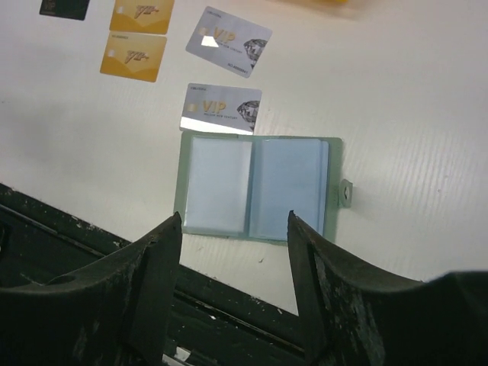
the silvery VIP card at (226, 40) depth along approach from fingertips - 24.1 centimetres
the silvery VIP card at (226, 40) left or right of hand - Left
